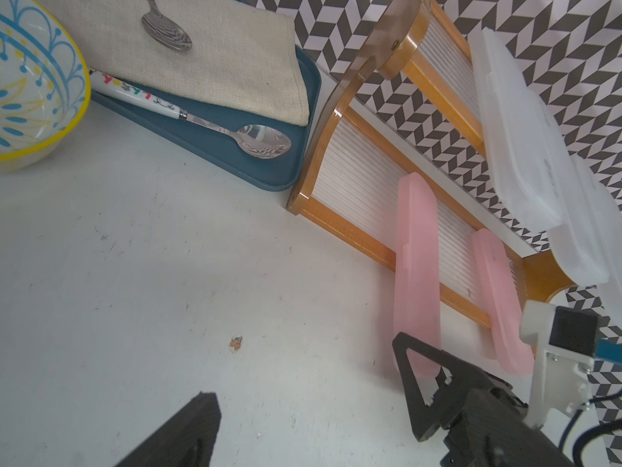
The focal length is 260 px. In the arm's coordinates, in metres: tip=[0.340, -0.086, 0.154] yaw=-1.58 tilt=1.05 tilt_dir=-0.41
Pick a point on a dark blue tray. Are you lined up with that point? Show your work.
Dark blue tray: at (272, 174)
Spot straight below the gripper: (225, 391)
Offset right in the picture ≈ 0.013 m
Offset up in the picture ≈ 0.194 m
Picture right, in the arm's axes = (cos(yaw), sin(yaw)) = (cos(-1.58), sin(-1.58)) = (-0.009, -1.000)
Picture up, in the arm's axes = (-sin(yaw), cos(yaw)) = (1.000, -0.009)
Move = offset right × picture right + offset up × picture up = 0.013 × (-0.009, -1.000) + 0.194 × (1.000, -0.009) = (0.194, -0.015) m
New position = tip + move = (0.340, -0.086) + (0.194, -0.015) = (0.534, -0.101) m
Distance to move = √(0.194² + (-0.015)²) = 0.195 m
Lined up (within 0.02 m)? 0.195 ≥ 0.02, so no
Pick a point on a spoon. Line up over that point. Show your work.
Spoon: at (261, 141)
Spot straight below the gripper: (225, 391)
Offset right in the picture ≈ -0.007 m (as if seen from straight overhead; perspective puts the point's pixel right of the landing spot)
Offset up in the picture ≈ 0.215 m
Picture right, in the arm's axes = (cos(yaw), sin(yaw)) = (cos(-1.58), sin(-1.58)) = (-0.009, -1.000)
Picture up, in the arm's axes = (-sin(yaw), cos(yaw)) = (1.000, -0.009)
Move = offset right × picture right + offset up × picture up = -0.007 × (-0.009, -1.000) + 0.215 × (1.000, -0.009) = (0.215, 0.005) m
New position = tip + move = (0.340, -0.086) + (0.215, 0.005) = (0.555, -0.081) m
Distance to move = √(0.215² + 0.005²) = 0.215 m
Lined up before moving (within 0.02 m)? 0.215 ≥ 0.02, so no
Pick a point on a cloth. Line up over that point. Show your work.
Cloth: at (238, 69)
Spot straight below the gripper: (225, 391)
Offset right in the picture ≈ -0.044 m (as if seen from straight overhead; perspective puts the point's pixel right of the landing spot)
Offset up in the picture ≈ 0.293 m
Picture right, in the arm's axes = (cos(yaw), sin(yaw)) = (cos(-1.58), sin(-1.58)) = (-0.009, -1.000)
Picture up, in the arm's axes = (-sin(yaw), cos(yaw)) = (1.000, -0.009)
Move = offset right × picture right + offset up × picture up = -0.044 × (-0.009, -1.000) + 0.293 × (1.000, -0.009) = (0.293, 0.041) m
New position = tip + move = (0.340, -0.086) + (0.293, 0.041) = (0.633, -0.045) m
Distance to move = √(0.293² + 0.041²) = 0.296 m
Lined up before moving (within 0.02 m)? 0.296 ≥ 0.02, so no
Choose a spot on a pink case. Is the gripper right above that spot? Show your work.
Pink case: at (417, 258)
Spot straight below the gripper: (225, 391)
Offset right in the picture ≈ 0.178 m
Offset up in the picture ≈ 0.127 m
Picture right, in the arm's axes = (cos(yaw), sin(yaw)) = (cos(-1.58), sin(-1.58)) = (-0.009, -1.000)
Picture up, in the arm's axes = (-sin(yaw), cos(yaw)) = (1.000, -0.009)
Move = offset right × picture right + offset up × picture up = 0.178 × (-0.009, -1.000) + 0.127 × (1.000, -0.009) = (0.125, -0.179) m
New position = tip + move = (0.340, -0.086) + (0.125, -0.179) = (0.465, -0.265) m
Distance to move = √(0.125² + (-0.179)²) = 0.218 m
Lined up (within 0.02 m)? 0.218 ≥ 0.02, so no
